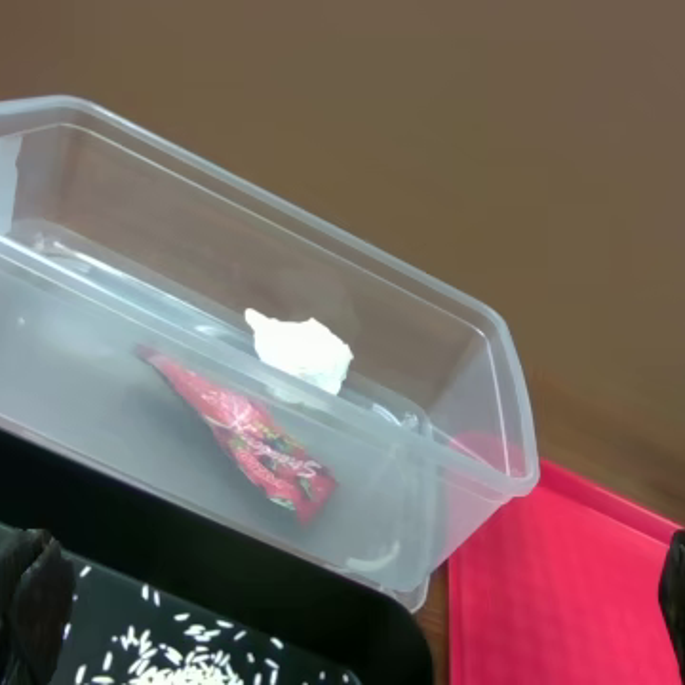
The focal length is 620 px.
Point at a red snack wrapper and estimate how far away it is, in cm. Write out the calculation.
Pixel: (282, 472)
Edges: (178, 364), (320, 507)
Span in the image = √((320 − 178)² + (507 − 364)²) = 202 px
True span ≈ 9.2 cm
Depth = focal length × true span / span in the image = 620 × 9.2 / 202 = 28.2 cm
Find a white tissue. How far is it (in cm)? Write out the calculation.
Pixel: (299, 349)
Edges: (245, 321), (348, 367)
Span in the image = √((348 − 245)² + (367 − 321)²) = 113 px
True span ≈ 6.9 cm
Depth = focal length × true span / span in the image = 620 × 6.9 / 113 = 37.9 cm
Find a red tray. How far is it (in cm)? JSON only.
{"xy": [558, 625], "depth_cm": 35.1}
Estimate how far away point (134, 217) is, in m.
0.407
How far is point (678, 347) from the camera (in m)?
0.641
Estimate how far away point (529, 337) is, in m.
0.646
